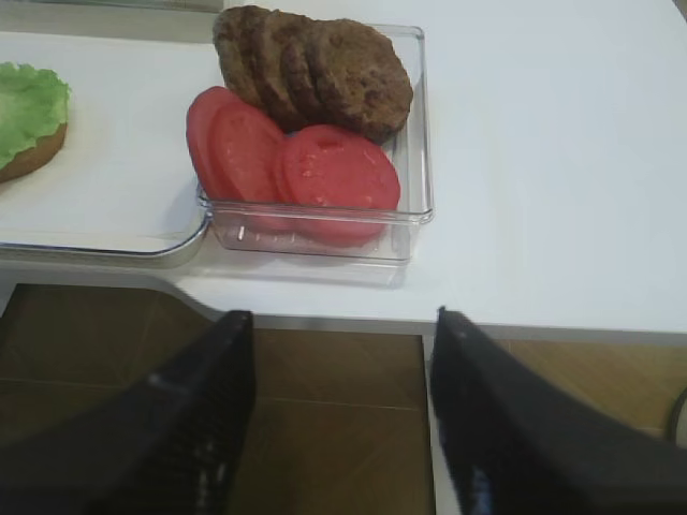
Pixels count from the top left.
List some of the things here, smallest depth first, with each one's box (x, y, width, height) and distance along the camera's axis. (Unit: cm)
red tomato slice: [186, 87, 54, 110], 29.9 cm
clear plastic container: [199, 26, 235, 239], 30.8 cm
red tomato slice: [209, 103, 81, 129], 31.5 cm
red tomato slice: [282, 126, 118, 121], 33.2 cm
brown burger patty: [214, 5, 55, 103], 34.4 cm
brown burger patty: [281, 35, 47, 88], 34.5 cm
brown burger patty: [0, 123, 68, 59], 34.8 cm
brown burger patty: [251, 11, 60, 121], 35.7 cm
white tray: [0, 32, 222, 224], 35.8 cm
brown burger patty: [306, 19, 107, 124], 36.7 cm
green lettuce leaf: [0, 62, 70, 106], 37.3 cm

